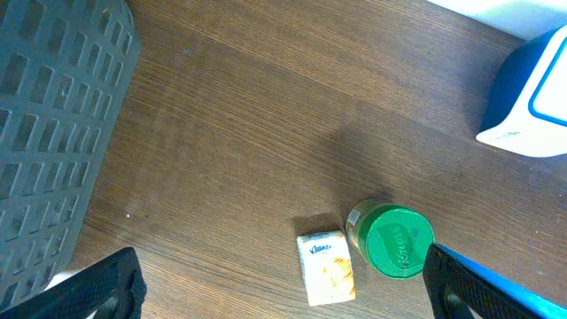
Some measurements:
Right now, the dark grey basket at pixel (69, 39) is 23.9 centimetres from the gripper tips.
